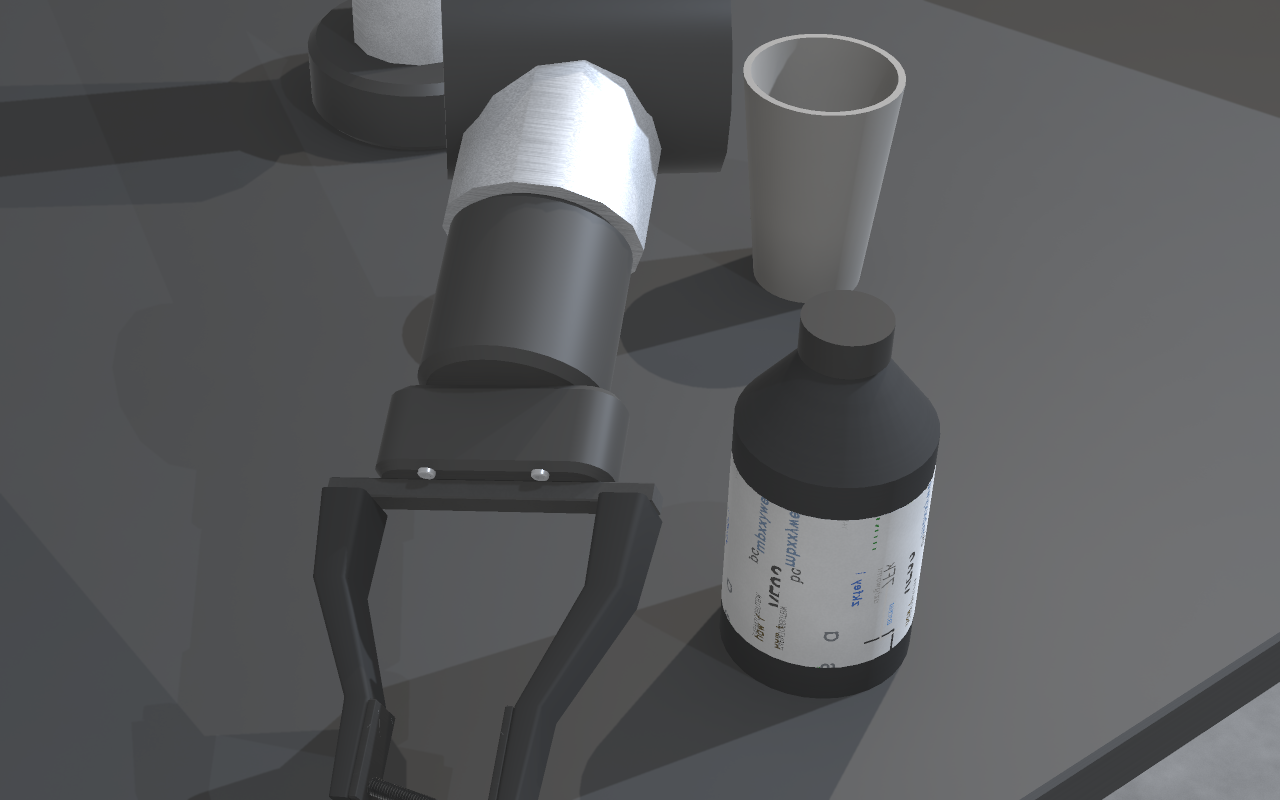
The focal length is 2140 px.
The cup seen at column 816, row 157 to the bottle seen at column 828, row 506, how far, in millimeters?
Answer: roughly 223 mm
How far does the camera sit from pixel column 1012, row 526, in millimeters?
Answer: roughly 805 mm
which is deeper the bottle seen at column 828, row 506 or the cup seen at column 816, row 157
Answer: the cup
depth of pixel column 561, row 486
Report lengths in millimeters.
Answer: roughly 594 mm
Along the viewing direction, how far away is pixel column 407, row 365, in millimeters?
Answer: roughly 873 mm
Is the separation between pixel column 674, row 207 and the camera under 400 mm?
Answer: no
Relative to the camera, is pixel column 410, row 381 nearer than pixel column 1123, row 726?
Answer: no
